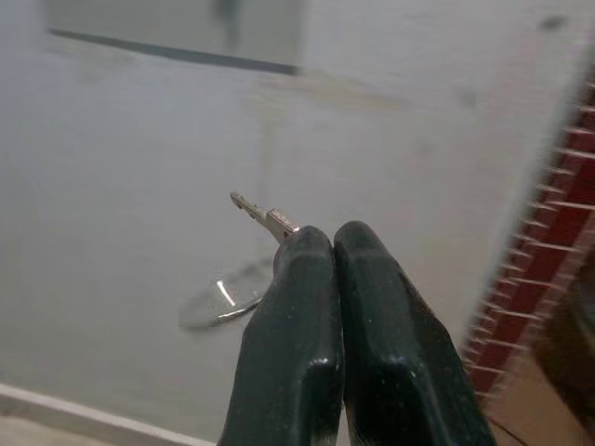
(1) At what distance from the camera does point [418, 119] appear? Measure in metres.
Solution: 0.401 m
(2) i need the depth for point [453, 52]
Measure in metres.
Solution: 0.366 m
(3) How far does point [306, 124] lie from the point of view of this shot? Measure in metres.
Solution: 0.424 m
